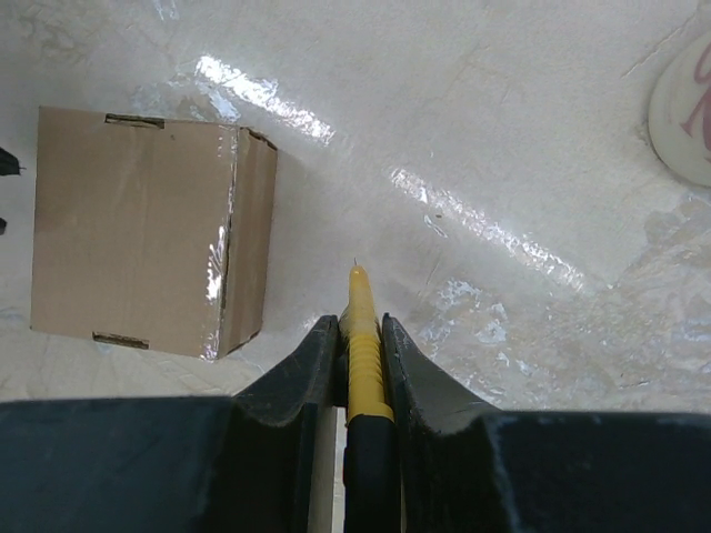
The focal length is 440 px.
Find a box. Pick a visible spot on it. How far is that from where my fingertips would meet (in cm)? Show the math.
Where the fingertips would meet: pixel (360, 325), depth ~ 14.9 cm
Box: pixel (153, 205), depth ~ 20.4 cm
Forward = object depth - fingertip depth = 20.4 - 14.9 = 5.5 cm
Right of the fingertips ~ -9.7 cm
Down from the fingertips ~ -4.9 cm
Straight-line distance = sqrt(forward**2 + right**2 + down**2) = sqrt(5.5**2 + (-9.7)**2 + (-4.9)**2) = 12.2 cm
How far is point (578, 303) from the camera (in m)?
0.244
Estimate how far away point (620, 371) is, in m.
0.245
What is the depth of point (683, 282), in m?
0.237
